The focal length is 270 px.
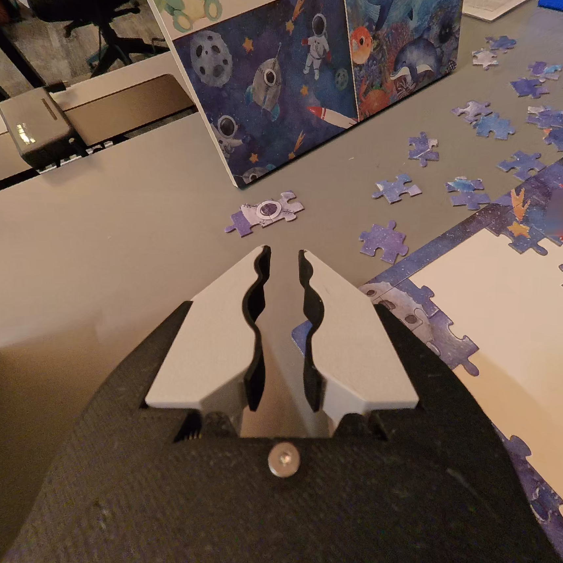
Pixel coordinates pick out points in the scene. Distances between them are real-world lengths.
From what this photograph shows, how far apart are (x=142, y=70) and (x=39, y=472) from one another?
0.477 meters

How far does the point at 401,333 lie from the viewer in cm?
8.2

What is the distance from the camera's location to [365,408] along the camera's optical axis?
0.208 feet

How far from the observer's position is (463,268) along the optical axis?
0.193 meters

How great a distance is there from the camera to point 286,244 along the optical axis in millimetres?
221

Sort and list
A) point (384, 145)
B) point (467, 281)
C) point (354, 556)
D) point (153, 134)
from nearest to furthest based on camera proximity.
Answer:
point (354, 556) → point (467, 281) → point (384, 145) → point (153, 134)

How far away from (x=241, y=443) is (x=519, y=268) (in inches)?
9.09

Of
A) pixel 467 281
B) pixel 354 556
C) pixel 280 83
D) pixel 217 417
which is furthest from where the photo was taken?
pixel 280 83

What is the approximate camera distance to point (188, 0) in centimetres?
17.4

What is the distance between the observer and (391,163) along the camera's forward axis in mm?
251

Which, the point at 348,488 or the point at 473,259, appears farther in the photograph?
the point at 473,259

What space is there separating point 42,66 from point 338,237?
301.5 centimetres

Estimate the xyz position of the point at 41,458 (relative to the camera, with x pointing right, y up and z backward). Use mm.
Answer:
(-146, -108, -167)

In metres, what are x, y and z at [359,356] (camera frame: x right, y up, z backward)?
(0.023, -0.021, -0.075)

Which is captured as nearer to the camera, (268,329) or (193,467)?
(193,467)

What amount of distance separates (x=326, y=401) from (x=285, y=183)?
8.69 inches

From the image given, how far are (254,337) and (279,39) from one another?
245 millimetres

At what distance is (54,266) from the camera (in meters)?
0.236

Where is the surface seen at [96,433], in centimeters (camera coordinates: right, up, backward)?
(-4.0, -3.3, -5.9)

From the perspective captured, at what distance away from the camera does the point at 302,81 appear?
9.15 inches

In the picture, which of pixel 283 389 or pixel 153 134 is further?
pixel 153 134

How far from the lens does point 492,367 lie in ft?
0.528

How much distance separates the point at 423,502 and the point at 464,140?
1.035ft
